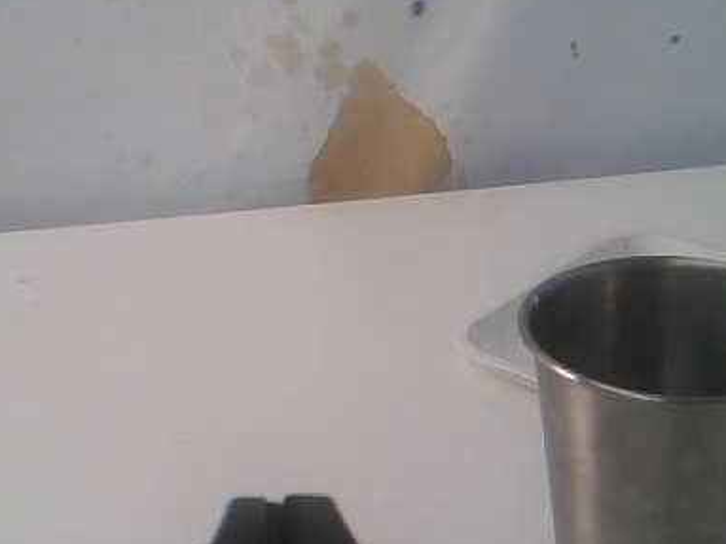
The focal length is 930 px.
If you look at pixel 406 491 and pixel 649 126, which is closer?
pixel 406 491

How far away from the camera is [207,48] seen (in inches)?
28.75

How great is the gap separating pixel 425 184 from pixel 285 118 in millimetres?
130

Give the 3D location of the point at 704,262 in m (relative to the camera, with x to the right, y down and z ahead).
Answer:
(0.112, -0.003, 0.326)

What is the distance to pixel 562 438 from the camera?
0.969 feet

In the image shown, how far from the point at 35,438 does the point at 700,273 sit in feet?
1.107

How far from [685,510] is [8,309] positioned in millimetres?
480

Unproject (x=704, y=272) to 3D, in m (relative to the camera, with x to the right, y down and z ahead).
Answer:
(0.112, 0.000, 0.326)

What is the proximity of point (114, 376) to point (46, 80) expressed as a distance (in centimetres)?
31.6

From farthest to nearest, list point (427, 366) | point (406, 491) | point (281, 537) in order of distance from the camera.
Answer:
point (427, 366)
point (406, 491)
point (281, 537)

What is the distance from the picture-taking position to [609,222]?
2.189ft

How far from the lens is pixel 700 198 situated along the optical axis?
2.263ft

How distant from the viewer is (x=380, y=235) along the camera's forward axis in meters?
0.681

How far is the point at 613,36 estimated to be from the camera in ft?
2.419

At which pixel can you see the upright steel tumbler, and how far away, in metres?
(673, 457), 0.275 metres

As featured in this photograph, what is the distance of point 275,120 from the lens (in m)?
0.760

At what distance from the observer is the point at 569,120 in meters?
0.768

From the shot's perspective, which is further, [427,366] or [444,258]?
[444,258]
